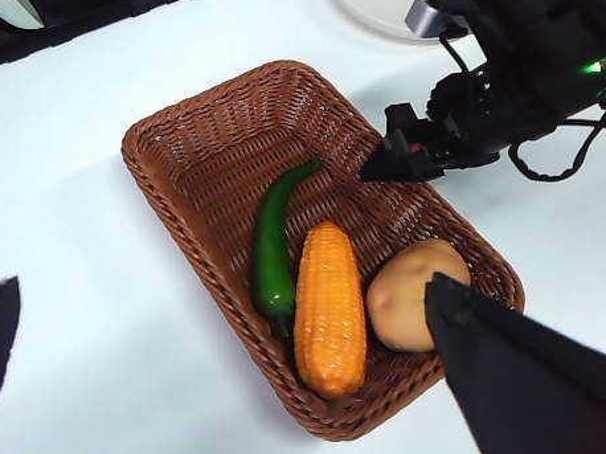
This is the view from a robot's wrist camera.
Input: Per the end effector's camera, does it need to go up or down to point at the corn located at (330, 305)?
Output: down
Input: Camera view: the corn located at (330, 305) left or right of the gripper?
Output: right
